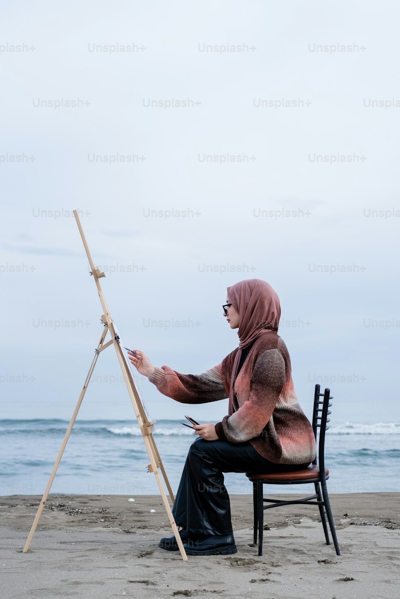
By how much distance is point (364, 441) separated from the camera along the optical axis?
15663mm

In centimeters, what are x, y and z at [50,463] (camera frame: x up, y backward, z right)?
(-305, -1240, -277)

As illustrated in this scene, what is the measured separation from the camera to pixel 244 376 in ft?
13.2

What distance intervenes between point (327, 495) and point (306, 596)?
847mm

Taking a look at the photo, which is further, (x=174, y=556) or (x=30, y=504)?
(x=30, y=504)

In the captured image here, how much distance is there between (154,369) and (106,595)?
4.91ft

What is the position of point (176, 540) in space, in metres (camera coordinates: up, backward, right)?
(-1.40, -3.90, -0.14)

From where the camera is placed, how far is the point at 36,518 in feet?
13.1

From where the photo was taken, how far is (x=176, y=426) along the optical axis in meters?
18.6

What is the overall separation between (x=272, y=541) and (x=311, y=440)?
86cm

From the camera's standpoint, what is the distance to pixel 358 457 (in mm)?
13037

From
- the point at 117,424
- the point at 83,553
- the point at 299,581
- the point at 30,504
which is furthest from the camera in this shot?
the point at 117,424

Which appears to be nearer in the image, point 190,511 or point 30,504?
point 190,511

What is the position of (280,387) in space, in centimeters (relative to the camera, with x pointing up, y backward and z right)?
(-51, -389, 47)

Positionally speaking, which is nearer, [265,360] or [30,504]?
[265,360]

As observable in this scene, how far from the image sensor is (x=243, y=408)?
386 cm

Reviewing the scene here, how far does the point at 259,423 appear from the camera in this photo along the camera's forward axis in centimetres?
382

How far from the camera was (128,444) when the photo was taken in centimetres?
1534

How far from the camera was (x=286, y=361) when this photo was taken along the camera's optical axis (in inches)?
159

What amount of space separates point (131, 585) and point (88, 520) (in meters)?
2.13

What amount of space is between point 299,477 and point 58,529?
2.05 m

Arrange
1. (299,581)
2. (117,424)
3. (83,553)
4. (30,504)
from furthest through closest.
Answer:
(117,424) > (30,504) > (83,553) > (299,581)

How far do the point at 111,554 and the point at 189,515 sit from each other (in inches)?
20.8
